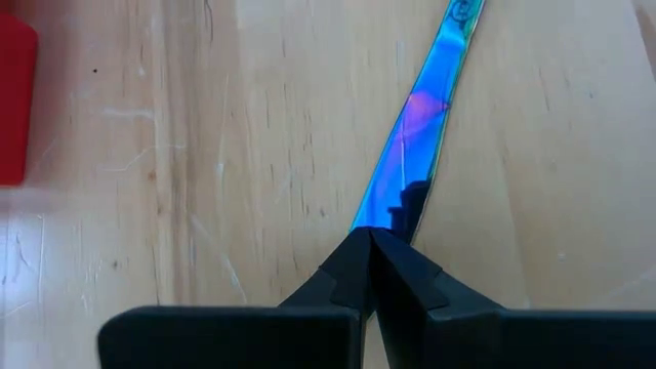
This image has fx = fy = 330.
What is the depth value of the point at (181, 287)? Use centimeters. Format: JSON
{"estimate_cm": 12.8}
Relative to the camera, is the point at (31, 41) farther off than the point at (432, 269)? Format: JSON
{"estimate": true}
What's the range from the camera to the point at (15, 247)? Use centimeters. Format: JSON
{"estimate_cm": 15.2}
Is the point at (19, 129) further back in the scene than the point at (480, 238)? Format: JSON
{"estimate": true}
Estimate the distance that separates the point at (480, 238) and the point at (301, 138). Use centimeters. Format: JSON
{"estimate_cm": 6.8}
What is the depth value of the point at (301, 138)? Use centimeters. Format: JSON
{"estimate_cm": 12.0}
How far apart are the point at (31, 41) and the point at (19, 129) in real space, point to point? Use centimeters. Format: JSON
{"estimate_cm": 4.3}
